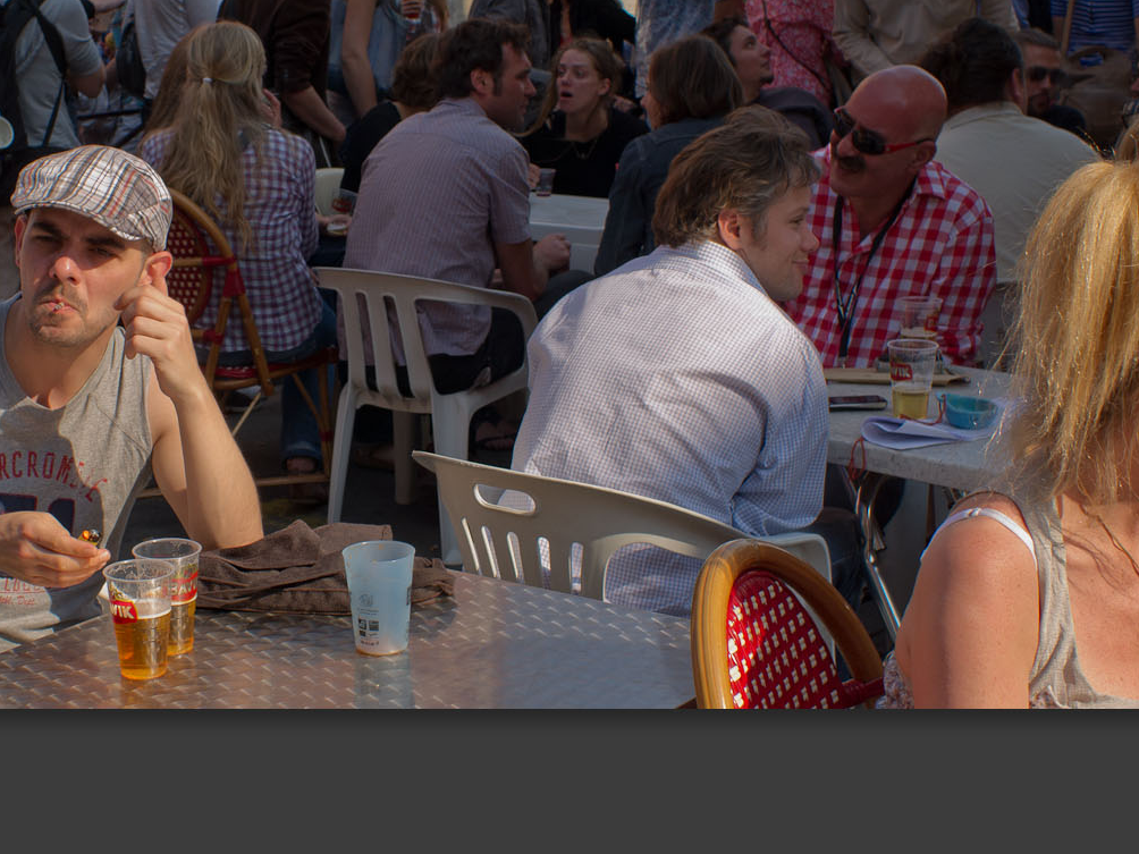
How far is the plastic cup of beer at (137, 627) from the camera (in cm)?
201.0
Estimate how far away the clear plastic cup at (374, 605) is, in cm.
206.6
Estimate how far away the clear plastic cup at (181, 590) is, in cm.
206.4
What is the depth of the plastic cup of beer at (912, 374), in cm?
329.5
